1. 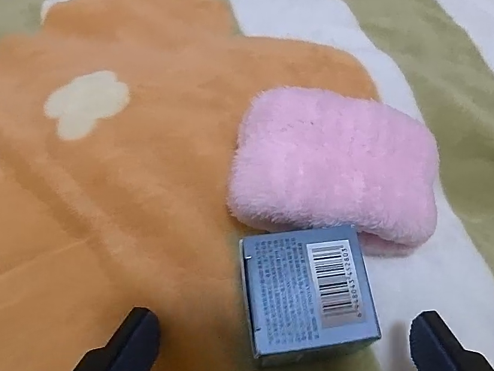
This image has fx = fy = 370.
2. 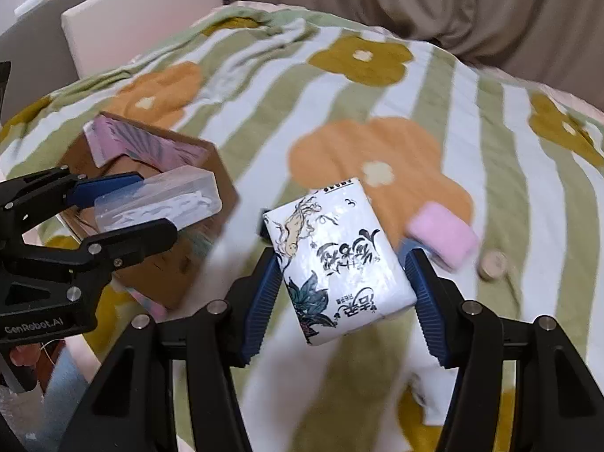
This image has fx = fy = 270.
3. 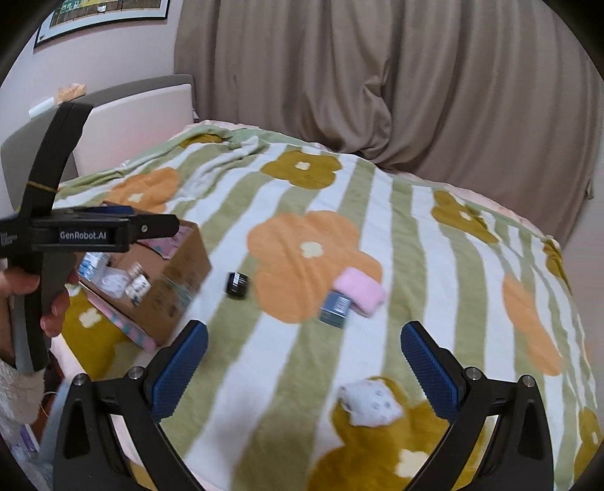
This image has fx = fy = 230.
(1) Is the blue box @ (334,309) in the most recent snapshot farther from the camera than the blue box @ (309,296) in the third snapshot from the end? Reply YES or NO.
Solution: YES
